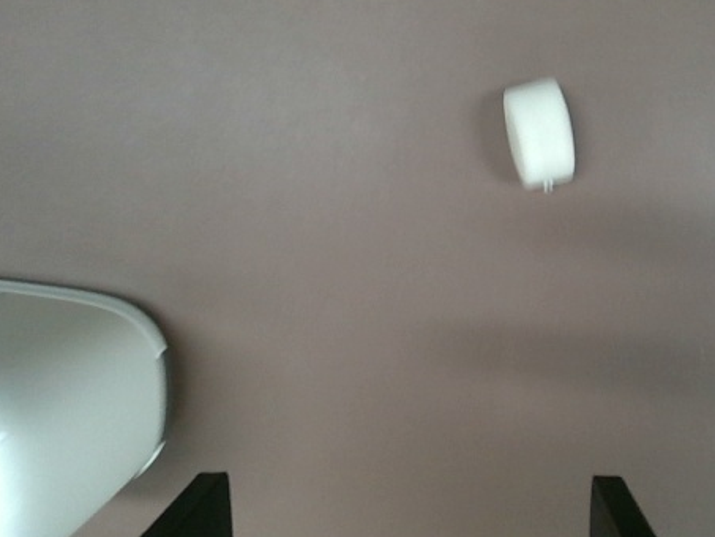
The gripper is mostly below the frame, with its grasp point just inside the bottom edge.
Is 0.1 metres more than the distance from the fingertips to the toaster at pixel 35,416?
no
